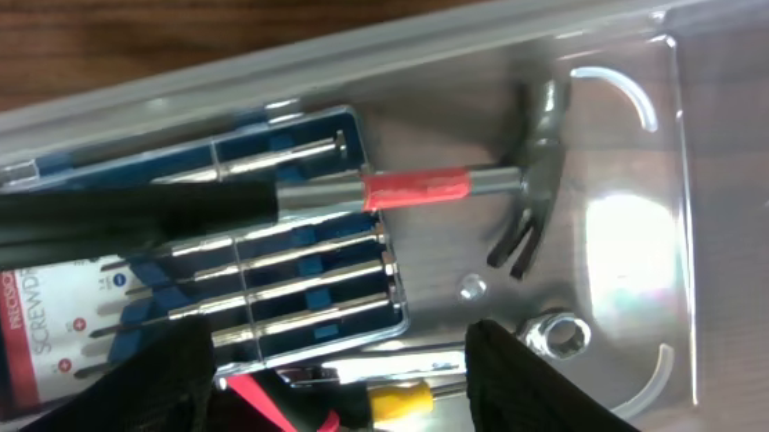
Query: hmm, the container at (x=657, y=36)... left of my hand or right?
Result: right
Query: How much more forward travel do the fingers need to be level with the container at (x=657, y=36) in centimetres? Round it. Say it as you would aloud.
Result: nine centimetres
